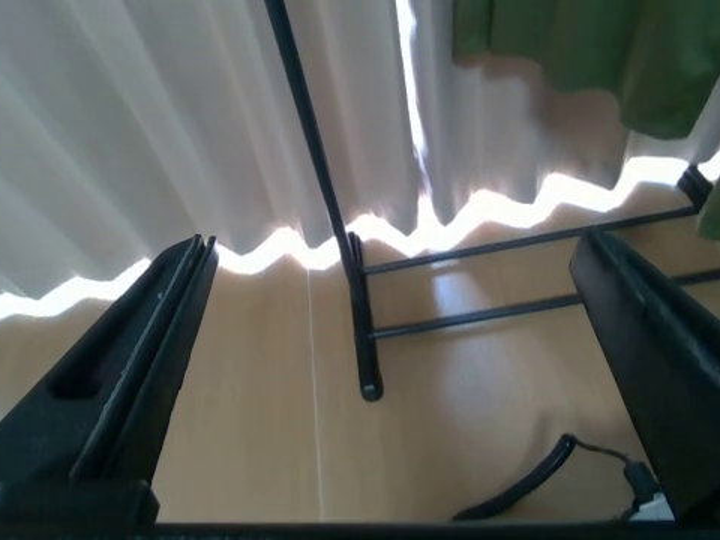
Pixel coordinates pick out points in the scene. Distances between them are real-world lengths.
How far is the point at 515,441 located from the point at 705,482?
75.0 centimetres

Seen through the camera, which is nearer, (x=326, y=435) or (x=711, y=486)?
(x=711, y=486)

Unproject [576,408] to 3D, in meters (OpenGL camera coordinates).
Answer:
(0.355, -0.227, -0.808)

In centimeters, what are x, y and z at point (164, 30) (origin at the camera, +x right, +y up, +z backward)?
(-29.6, 36.1, -73.5)

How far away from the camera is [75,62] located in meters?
0.77

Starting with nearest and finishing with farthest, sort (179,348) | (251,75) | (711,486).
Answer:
(711,486)
(179,348)
(251,75)

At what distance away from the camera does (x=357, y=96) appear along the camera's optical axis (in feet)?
2.81

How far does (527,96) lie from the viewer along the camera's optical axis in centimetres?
87.0

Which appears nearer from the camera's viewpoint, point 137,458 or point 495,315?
point 137,458

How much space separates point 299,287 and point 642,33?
0.74m

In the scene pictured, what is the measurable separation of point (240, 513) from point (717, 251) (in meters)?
0.99

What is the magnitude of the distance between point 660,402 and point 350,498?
753 millimetres

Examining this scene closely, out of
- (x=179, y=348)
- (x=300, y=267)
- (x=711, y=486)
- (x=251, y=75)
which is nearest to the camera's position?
(x=711, y=486)

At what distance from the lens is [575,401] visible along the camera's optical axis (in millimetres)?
815

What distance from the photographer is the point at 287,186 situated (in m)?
1.00

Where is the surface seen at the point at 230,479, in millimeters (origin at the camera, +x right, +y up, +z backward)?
(-225, -361, -845)

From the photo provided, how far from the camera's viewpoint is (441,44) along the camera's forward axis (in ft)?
2.54

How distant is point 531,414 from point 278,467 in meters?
0.44

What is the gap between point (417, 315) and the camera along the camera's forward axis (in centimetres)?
96.7

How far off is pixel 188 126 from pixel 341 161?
0.957 ft

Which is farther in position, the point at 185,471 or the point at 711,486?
the point at 185,471

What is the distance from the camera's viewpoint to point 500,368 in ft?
2.86

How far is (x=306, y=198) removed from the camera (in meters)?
1.00
